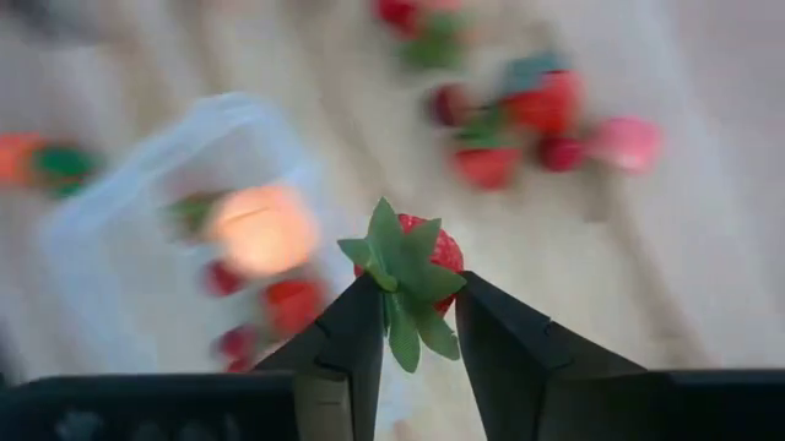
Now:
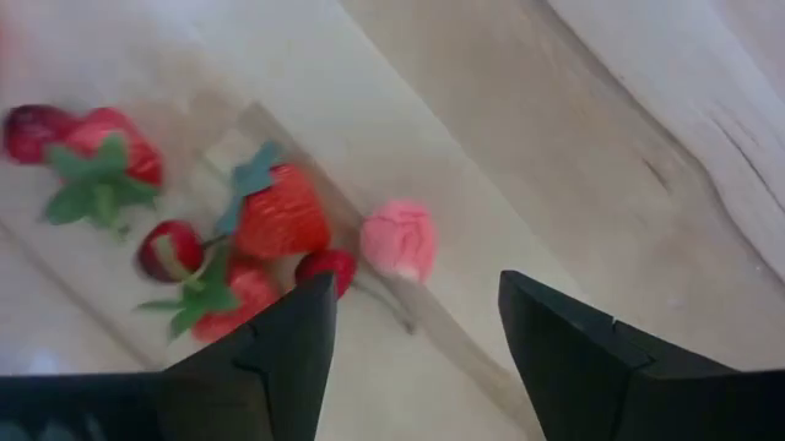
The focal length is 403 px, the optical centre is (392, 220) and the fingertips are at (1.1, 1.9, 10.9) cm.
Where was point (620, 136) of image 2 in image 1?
out of view
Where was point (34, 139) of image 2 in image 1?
[402, 4]
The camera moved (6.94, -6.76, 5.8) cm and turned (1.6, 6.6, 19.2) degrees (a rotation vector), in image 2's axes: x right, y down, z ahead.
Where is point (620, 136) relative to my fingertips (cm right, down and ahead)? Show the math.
Same point in image 1: out of view, so can't triangulate
Estimated depth ~ 13.9 cm
Right of the camera = (x - centre x) * depth / focal length = (620 - 392) * 13.9 / 403 = 7.9 cm
Down from the camera = (y - centre y) * depth / focal length = (136 - 220) * 13.9 / 403 = -2.9 cm
From the fingertips = (right, down, depth) - fingertips = (7.9, -2.9, 13.9) - (1.1, 1.9, 10.9) = (6.8, -4.8, 3.0) cm
Between the fingers? no
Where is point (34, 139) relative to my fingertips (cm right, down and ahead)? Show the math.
Same point in image 1: (402, 4)
Lens distortion: small
Corrected for the turn = (402, 4) rotated by (-1.6, -6.6, -19.2) degrees = (287, 32)
Disparity in x = 287 - 34 = 253 px
Pixels from centre = 287 - 392 = -105 px
Depth = (focal length * move right - pixels from centre * move ahead) / disparity = (403 * 6.94 - (-105) * 5.8) / 253 = (2796.82 - (-609)) / 253 = 3405.82 / 253 = 13.5 cm
Right of the camera ~ -12.2 cm
Down from the camera ~ -2.8 cm
From the fingertips = (right, down, depth) - fingertips = (-12.2, -2.8, 13.5) - (1.1, 1.9, 10.9) = (-13.3, -4.7, 2.6) cm
Between the fingers? no
